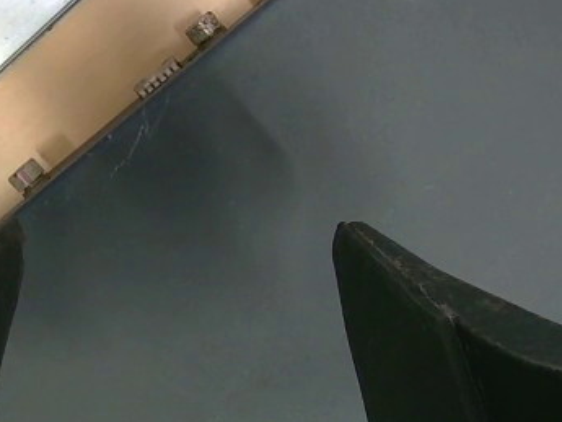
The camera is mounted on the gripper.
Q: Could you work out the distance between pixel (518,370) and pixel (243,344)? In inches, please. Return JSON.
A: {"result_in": 4.8}
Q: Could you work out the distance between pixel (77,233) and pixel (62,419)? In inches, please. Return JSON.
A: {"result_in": 2.2}
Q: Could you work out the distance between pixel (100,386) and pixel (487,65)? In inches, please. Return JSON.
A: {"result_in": 5.5}
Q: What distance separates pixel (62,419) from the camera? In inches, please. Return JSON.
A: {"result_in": 7.1}
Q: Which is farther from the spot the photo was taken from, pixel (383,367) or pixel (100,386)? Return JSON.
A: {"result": "pixel (100,386)"}
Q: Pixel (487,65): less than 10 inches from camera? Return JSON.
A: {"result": true}
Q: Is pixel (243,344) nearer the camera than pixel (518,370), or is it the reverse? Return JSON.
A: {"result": "pixel (518,370)"}
